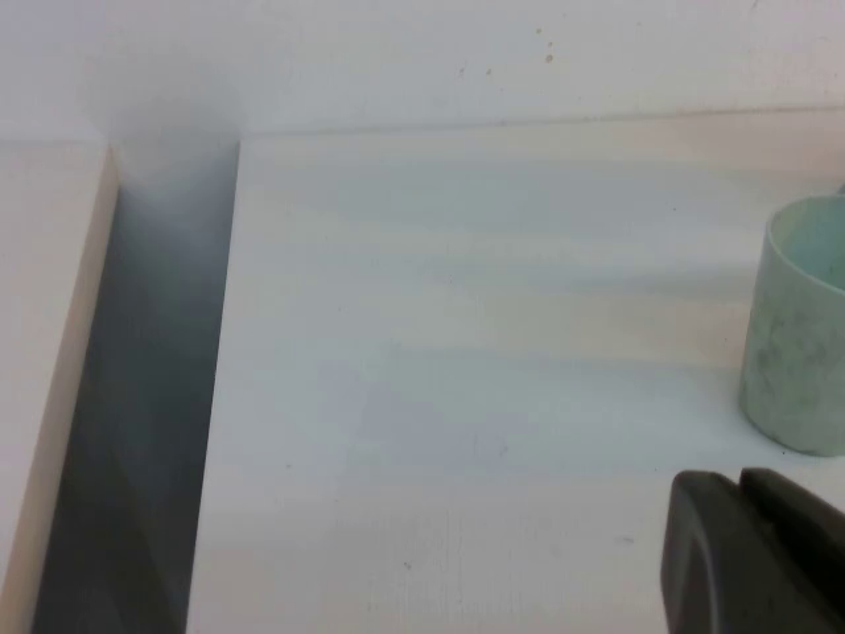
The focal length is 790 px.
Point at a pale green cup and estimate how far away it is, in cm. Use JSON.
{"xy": [800, 344], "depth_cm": 30.1}
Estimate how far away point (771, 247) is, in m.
0.30
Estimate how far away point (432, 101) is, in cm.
61.5
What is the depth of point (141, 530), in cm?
85.3
